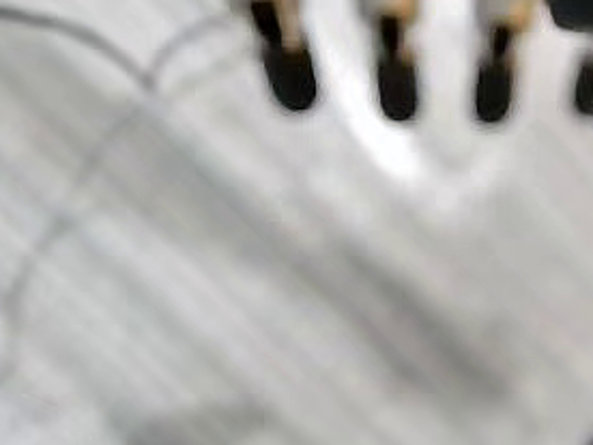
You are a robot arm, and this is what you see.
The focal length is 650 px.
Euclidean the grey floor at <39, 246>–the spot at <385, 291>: 338 millimetres.
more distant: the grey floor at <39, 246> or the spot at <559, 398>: The spot at <559, 398>.
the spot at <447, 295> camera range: 752 millimetres.
